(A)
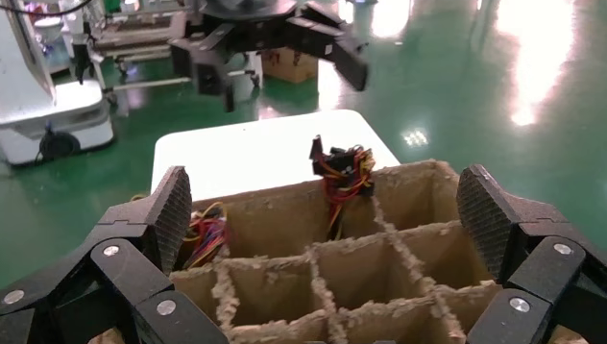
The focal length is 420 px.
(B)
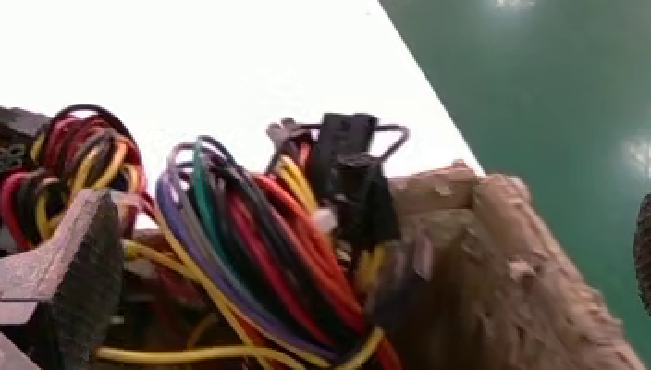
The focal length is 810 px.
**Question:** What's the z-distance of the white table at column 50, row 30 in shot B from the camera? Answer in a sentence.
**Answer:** The camera is 77cm from the white table at column 50, row 30 in shot B.

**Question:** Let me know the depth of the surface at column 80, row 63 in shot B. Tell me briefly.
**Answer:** 73cm from the camera.

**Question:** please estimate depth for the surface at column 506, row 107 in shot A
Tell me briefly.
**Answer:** Maybe 278cm.

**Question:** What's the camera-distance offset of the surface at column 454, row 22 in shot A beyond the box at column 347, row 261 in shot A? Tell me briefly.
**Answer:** About 391cm further away.

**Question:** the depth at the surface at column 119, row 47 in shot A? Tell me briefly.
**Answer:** Approximately 272cm.

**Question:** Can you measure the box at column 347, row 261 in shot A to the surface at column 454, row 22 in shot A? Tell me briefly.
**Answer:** 452cm or so.

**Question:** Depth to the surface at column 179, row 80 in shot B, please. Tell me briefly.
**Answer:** Close to 71cm.

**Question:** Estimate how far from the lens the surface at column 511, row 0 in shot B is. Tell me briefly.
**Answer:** 214cm from the camera.

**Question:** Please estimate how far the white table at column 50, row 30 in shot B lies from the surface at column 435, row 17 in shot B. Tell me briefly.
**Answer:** Around 146cm, point to point.

